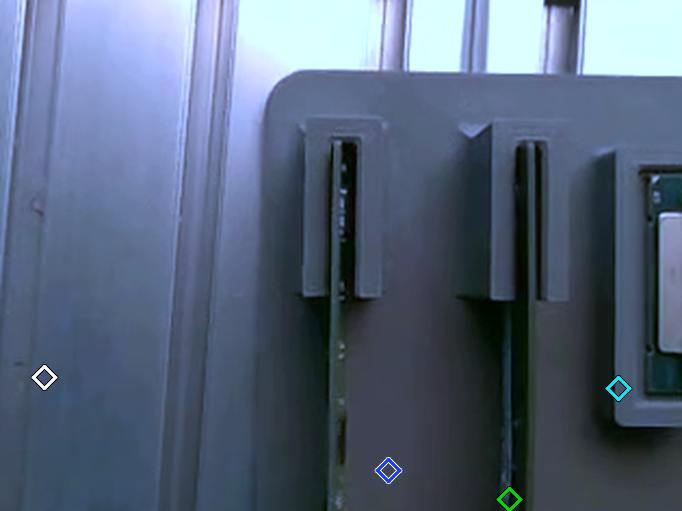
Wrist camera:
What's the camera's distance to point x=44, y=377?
About 193 millimeters.
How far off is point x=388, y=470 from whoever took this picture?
About 187 millimeters.
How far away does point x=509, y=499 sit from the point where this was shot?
About 176 millimeters.
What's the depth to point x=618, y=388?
About 180 millimeters.
